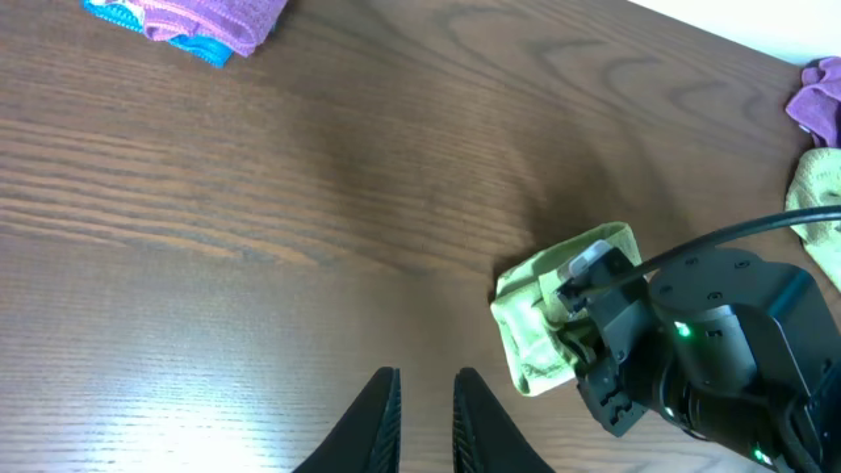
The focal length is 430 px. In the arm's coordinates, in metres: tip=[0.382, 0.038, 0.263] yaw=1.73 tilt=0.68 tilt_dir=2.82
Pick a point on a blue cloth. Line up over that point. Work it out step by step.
Blue cloth: pixel (203, 46)
Spot straight below the gripper: (303, 320)
Gap right in the image ≈ -0.087 m
Gap up in the image ≈ 0.213 m
Image right, in the arm's axes = (cos(yaw), sin(yaw)) = (cos(1.73), sin(1.73)) = (-0.159, 0.987)
Image up, in the arm's axes = (-sin(yaw), cos(yaw)) = (-0.987, -0.159)
Move = gap right · image right + gap up · image up = -0.087 · (-0.159, 0.987) + 0.213 · (-0.987, -0.159) = (-0.196, -0.120) m
Target = tip + move = (0.382, 0.038) + (-0.196, -0.120) = (0.186, -0.082) m
Length of the move = √((-0.196)² + (-0.120)²) = 0.230 m
Lined up already (within 0.02 m)? 0.230 ≥ 0.02, so no
